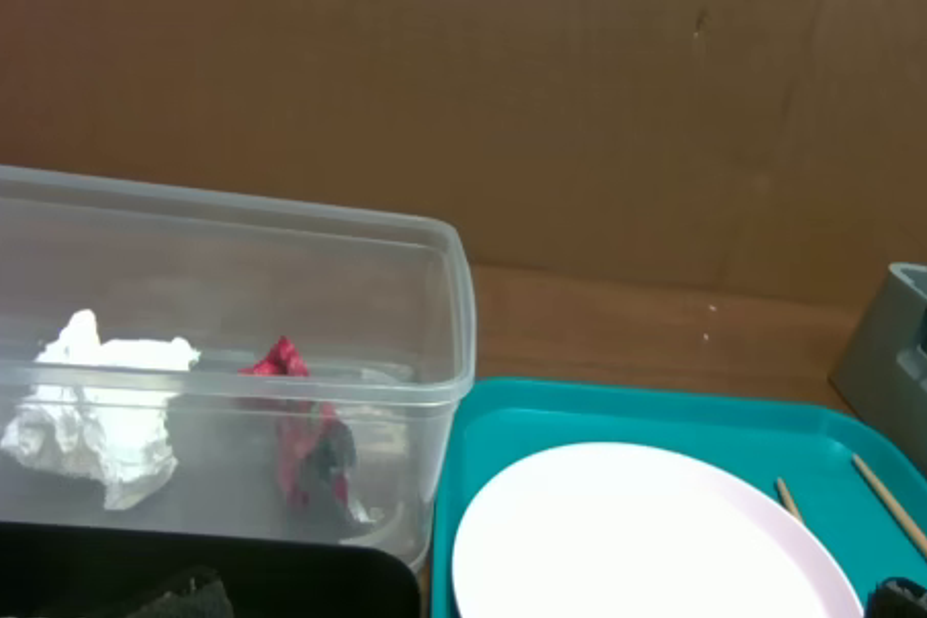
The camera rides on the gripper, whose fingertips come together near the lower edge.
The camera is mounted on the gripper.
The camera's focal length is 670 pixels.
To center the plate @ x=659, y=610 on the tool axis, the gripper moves 49 mm right and 156 mm down.
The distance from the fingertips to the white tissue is 220 mm.
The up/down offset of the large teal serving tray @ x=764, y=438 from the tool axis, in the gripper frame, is 166 mm down.
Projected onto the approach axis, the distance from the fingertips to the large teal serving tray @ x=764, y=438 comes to 311 mm.
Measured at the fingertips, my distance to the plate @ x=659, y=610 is 221 mm.
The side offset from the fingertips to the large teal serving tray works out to 143 mm right.
